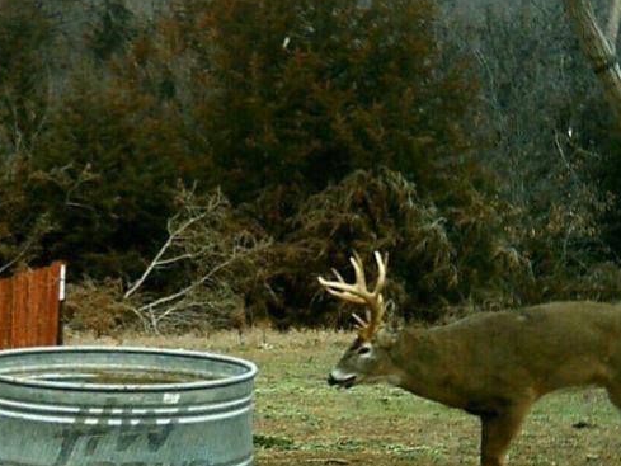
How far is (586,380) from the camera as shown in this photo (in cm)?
1011

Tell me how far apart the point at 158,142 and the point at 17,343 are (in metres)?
20.8

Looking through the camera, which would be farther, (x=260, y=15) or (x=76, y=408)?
(x=260, y=15)

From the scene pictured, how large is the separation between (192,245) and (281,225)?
267 centimetres

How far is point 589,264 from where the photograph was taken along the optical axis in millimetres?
40234

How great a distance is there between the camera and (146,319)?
30047mm

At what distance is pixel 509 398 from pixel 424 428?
444 cm

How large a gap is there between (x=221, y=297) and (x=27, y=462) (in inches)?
842

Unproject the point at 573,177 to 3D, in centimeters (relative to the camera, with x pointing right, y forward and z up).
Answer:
(676, 4348, 143)

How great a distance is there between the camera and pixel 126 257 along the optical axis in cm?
3220

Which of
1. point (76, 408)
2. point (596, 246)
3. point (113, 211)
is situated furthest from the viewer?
point (596, 246)

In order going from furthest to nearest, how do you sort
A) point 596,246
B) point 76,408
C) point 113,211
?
point 596,246 → point 113,211 → point 76,408

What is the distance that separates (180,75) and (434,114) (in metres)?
7.19

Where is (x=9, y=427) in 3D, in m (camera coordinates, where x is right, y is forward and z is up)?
(-1.80, 9.88, -1.16)

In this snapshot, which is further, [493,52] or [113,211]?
[493,52]

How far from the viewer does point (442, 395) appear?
10.3 m

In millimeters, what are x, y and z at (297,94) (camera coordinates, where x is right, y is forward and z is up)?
(-261, 34044, 2812)

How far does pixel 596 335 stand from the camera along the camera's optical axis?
10.1 m

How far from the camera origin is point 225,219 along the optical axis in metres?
32.3

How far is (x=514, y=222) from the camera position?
3676 cm

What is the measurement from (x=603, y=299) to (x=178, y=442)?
2667 centimetres

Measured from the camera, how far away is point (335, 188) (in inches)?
1318

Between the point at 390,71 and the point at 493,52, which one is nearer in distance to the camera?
the point at 390,71
